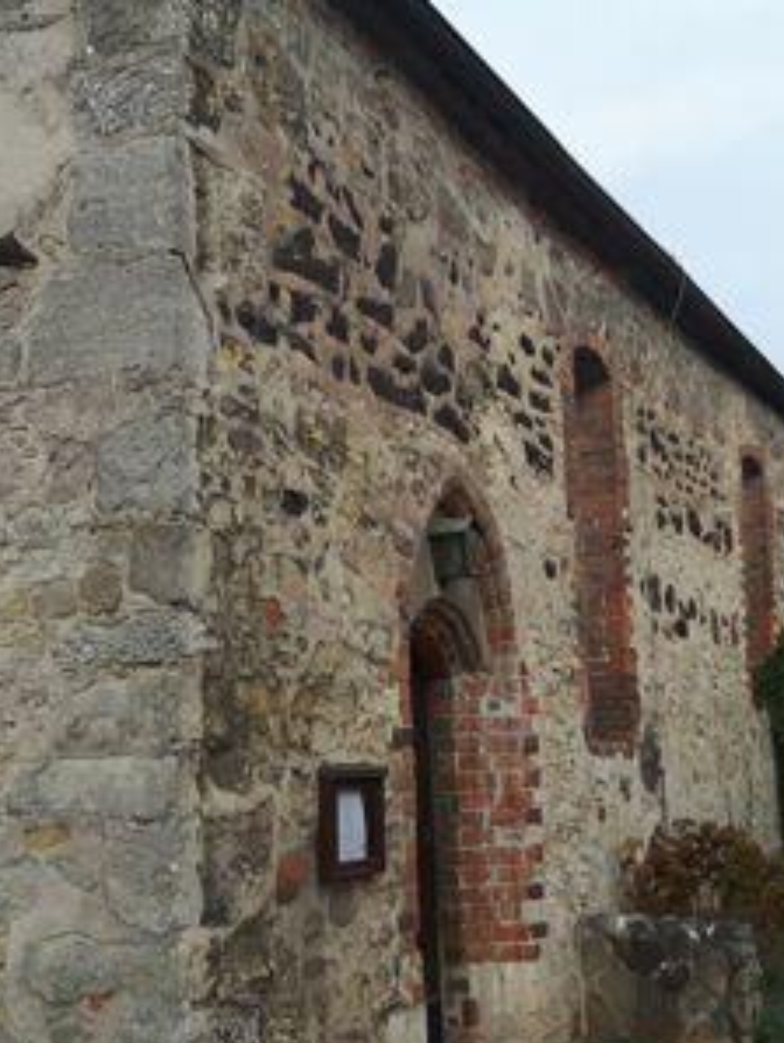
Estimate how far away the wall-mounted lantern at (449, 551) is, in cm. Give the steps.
Edge pixels: (449, 516), (449, 585)
Real size ≈ 29.9 cm
Size in pixels = 585 - 516 = 69 px
Focal length ≈ 1590 px
Depth = focal length · real size / size in pixels = 1590 · 29.9 / 69 = 689.0 cm
